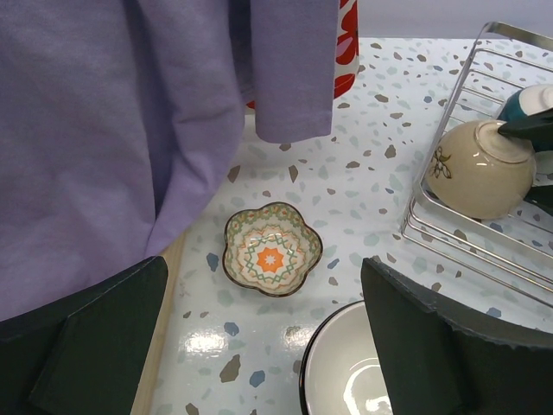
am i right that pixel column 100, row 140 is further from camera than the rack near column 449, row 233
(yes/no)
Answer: no
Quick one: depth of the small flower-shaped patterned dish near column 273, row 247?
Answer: 36.6 cm
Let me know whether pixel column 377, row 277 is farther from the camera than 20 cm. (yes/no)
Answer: no
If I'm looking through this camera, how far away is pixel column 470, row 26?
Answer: 59.9 cm
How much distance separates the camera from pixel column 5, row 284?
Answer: 26.3 cm
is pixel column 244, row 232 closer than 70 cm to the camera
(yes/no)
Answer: yes
